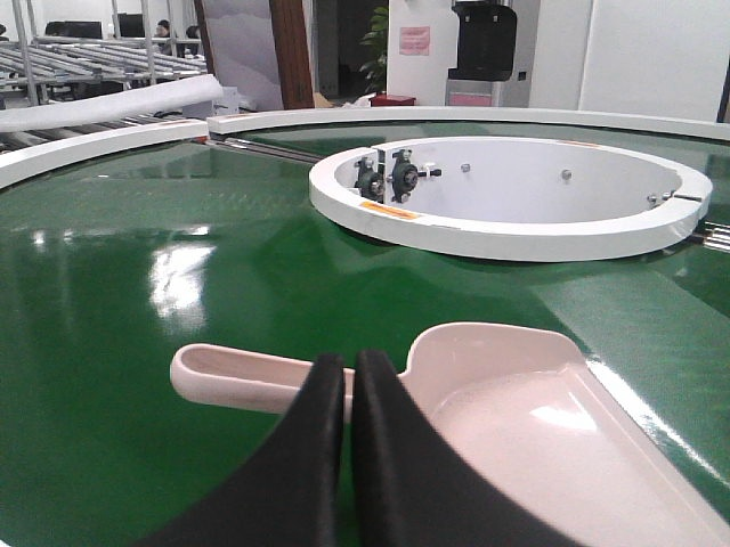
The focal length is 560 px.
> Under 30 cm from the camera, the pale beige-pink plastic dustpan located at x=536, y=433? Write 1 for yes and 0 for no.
0
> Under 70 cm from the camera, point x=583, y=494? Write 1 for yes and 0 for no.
1
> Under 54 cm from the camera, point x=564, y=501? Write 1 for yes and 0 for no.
1
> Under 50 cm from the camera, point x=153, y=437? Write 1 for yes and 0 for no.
1
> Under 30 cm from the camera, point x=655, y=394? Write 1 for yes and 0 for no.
0
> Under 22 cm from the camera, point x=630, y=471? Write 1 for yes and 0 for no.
0
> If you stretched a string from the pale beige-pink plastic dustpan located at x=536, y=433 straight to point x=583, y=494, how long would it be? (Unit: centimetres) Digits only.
5.1
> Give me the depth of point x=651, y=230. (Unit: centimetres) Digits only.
64.3
